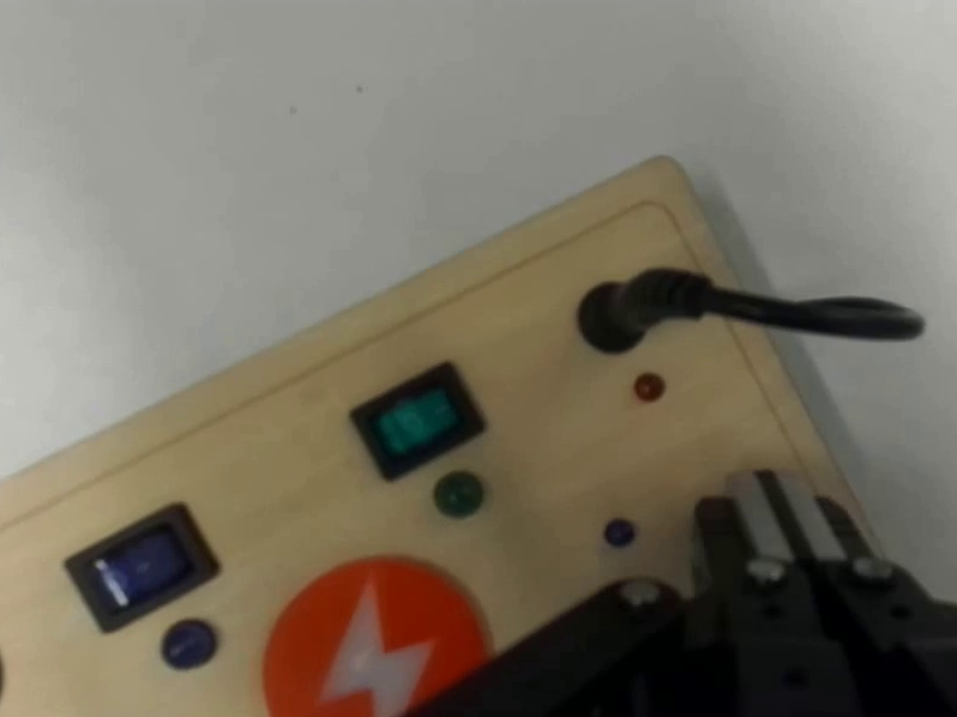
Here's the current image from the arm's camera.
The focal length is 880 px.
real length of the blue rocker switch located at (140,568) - 0.9 inches
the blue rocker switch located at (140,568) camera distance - 6.0 inches
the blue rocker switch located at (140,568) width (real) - 0.6 inches
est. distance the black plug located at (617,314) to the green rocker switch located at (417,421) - 1.6 inches
